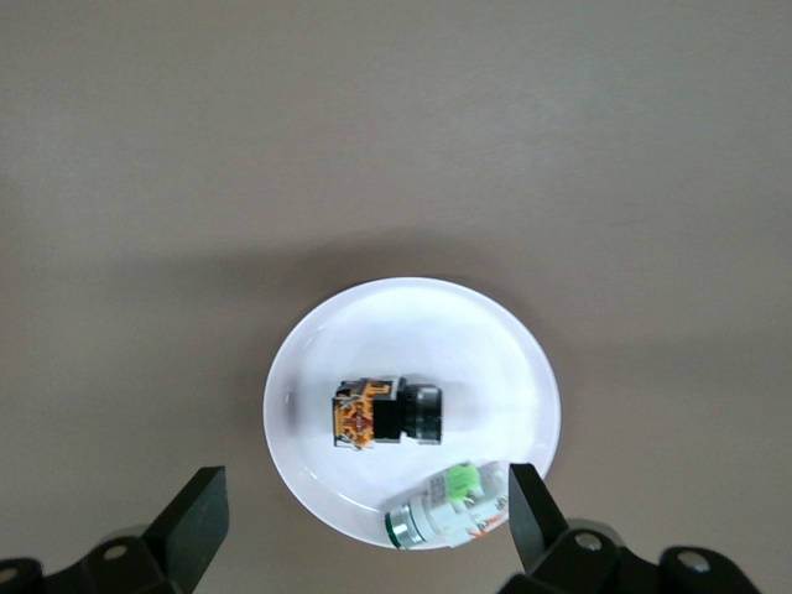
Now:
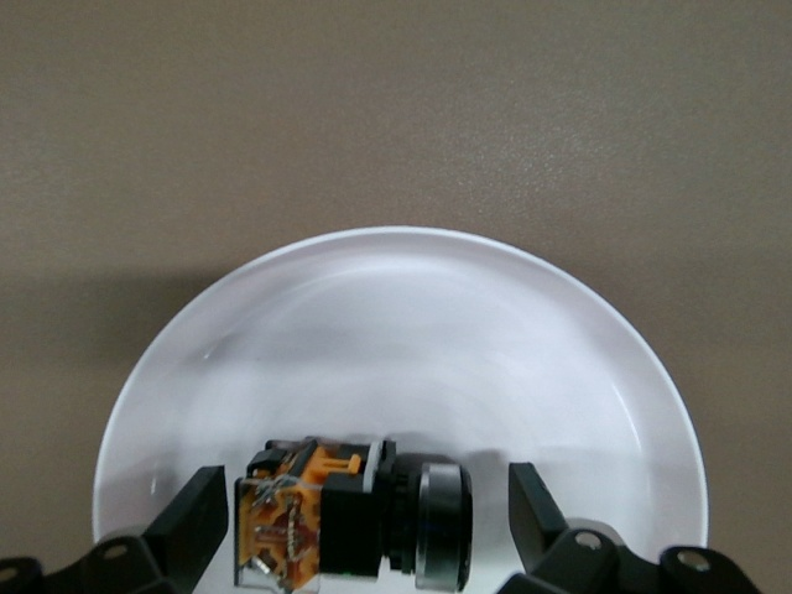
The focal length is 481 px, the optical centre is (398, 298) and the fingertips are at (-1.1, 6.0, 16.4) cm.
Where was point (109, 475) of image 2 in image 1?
[269, 393]
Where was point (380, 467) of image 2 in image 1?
[398, 389]
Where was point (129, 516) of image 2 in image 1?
[278, 412]
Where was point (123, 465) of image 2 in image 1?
[275, 388]
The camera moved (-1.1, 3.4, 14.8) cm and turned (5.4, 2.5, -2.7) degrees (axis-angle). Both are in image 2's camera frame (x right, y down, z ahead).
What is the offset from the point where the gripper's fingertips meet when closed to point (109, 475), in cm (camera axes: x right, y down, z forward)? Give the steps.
Same point in image 1: (269, 393)
Lens distortion: small
With the camera's turn undone = (269, 393) rotated by (-5.4, -2.5, 2.7) degrees = (237, 436)
Parallax in x = 237 - 109 = 128 px
Pixels from centre = 237 - 398 = -161 px
Depth = (focal length · move right - pixels from centre · move ahead) / parallax = (481 · (-1.1) - (-161) · 14.8) / 128 = (-529.1 - (-2382.8)) / 128 = 1853.7 / 128 = 14.5 cm
Right of the camera = (x - centre x) · depth / focal length = (109 - 398) · 14.5 / 481 = -8.7 cm
Down from the camera = (y - centre y) · depth / focal length = (475 - 298) · 14.5 / 481 = 5.3 cm
Offset = (right, down, depth) - fingertips = (-8.7, 5.3, 14.5) - (-1.1, 6.0, 16.4) = (-7.6, -0.7, -1.9) cm
Between the fingers? no
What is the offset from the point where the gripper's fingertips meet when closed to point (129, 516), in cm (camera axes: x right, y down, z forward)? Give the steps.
Same point in image 1: (278, 412)
Lens distortion: small
With the camera's turn undone = (278, 412) rotated by (-5.4, -2.5, 2.7) degrees = (245, 456)
Parallax in x = 245 - 129 = 116 px
Pixels from centre = 245 - 398 = -153 px
Depth = (focal length · move right - pixels from centre · move ahead) / parallax = (481 · (-1.1) - (-153) · 14.8) / 116 = (-529.1 - (-2264.4)) / 116 = 1735.3 / 116 = 15.0 cm
Right of the camera ≈ -8.6 cm
Down from the camera ≈ 6.8 cm
Offset = (right, down, depth) - fingertips = (-8.6, 6.8, 15.0) - (-1.1, 6.0, 16.4) = (-7.5, 0.8, -1.4) cm
Between the fingers? no
